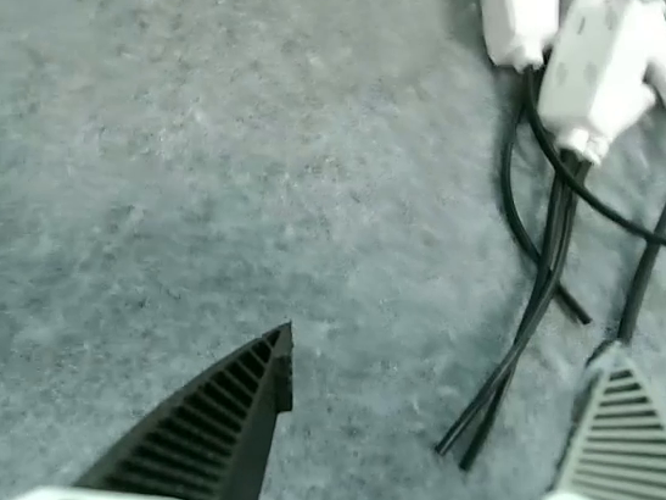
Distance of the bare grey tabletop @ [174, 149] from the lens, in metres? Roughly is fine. 0.22 metres
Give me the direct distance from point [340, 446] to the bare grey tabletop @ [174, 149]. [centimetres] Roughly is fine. 13 centimetres
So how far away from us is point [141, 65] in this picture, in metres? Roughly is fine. 0.23 metres
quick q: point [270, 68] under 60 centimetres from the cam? yep
